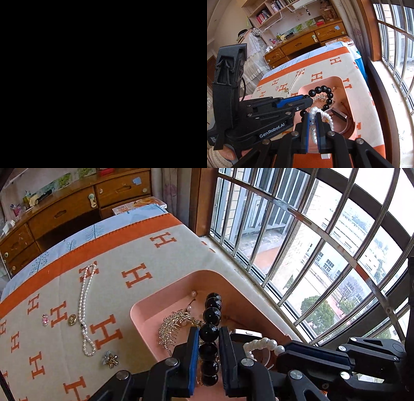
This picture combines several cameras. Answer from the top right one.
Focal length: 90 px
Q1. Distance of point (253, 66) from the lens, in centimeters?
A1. approximately 129.1 cm

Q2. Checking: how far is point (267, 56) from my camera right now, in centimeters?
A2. approximately 123.8 cm

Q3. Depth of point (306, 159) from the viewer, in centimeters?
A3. approximately 16.3 cm

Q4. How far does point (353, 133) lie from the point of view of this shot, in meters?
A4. approximately 0.123 m

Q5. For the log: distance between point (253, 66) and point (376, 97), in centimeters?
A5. approximately 172.5 cm

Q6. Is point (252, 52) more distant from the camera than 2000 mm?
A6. no

